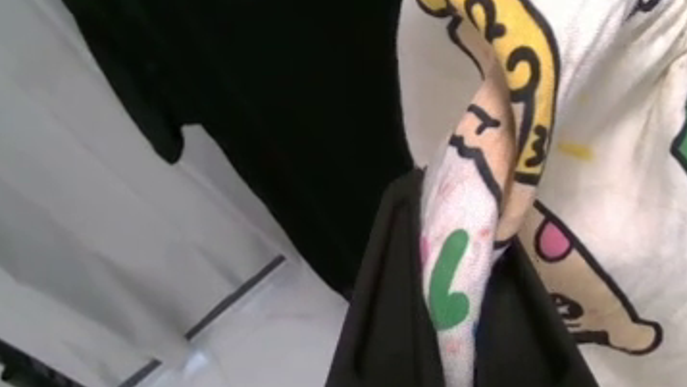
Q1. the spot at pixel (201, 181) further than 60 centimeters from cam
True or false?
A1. True

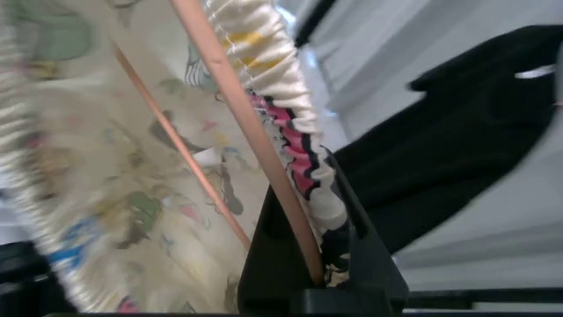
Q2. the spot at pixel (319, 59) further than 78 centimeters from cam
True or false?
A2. True

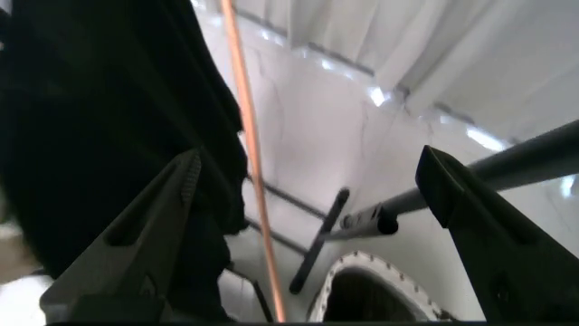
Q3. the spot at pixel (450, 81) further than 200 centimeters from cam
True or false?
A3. False

